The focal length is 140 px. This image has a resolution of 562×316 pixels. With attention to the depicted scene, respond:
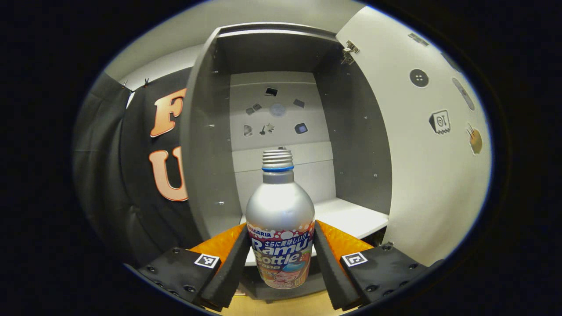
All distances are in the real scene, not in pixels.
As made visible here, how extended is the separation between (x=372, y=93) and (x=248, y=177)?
17.82 inches

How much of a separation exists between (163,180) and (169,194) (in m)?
0.094

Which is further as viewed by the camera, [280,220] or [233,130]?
[233,130]

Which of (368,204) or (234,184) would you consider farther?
(234,184)

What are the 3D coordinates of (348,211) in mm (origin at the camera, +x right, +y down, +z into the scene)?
(194, 166, 336)

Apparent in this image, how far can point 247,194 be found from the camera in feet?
1.466

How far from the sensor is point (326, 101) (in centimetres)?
47.6

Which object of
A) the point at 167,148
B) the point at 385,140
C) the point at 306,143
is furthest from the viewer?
the point at 167,148

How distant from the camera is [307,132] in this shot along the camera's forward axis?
19.47 inches

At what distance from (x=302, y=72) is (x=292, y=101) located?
0.645ft

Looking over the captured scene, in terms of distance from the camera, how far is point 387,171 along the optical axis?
0.244 meters

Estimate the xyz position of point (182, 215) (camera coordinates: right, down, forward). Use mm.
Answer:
(-508, 333, 552)

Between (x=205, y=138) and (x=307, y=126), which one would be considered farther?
(x=307, y=126)

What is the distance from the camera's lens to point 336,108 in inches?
16.67

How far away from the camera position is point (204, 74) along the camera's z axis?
18.2 cm

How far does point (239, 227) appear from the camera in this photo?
0.121 m

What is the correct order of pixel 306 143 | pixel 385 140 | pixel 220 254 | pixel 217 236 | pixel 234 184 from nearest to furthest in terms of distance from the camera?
1. pixel 220 254
2. pixel 217 236
3. pixel 385 140
4. pixel 234 184
5. pixel 306 143

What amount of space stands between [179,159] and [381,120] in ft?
2.674

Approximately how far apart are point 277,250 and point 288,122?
46.2cm

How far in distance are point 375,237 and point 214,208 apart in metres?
0.376

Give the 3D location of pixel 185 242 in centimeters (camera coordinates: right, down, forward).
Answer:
(-55.1, 55.2, 53.9)

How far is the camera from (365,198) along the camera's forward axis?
1.080 ft

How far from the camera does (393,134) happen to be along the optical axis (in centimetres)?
20.7
